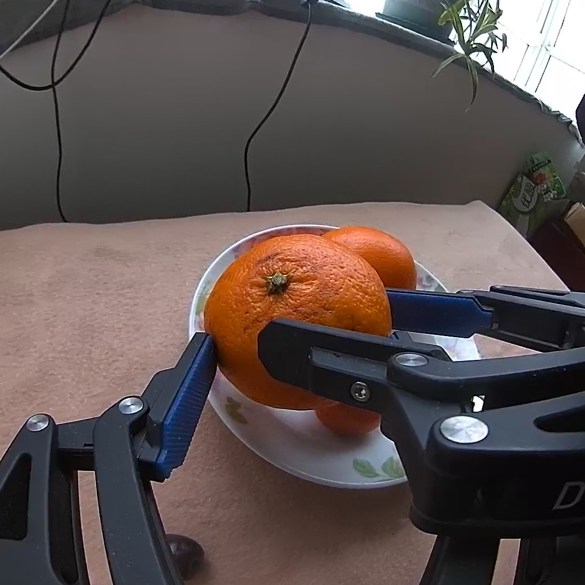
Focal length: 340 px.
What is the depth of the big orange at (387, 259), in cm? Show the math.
True size ~ 5.3 cm
Edge pixels: (347, 226), (415, 282)
Apparent size = sqrt((415 - 347)**2 + (282 - 226)**2) = 88 px
Distance = focal length * true size / apparent size = 340 * 5.3 / 88 = 20.5 cm
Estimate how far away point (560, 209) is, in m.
0.659
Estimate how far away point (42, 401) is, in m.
0.127
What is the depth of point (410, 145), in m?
0.503
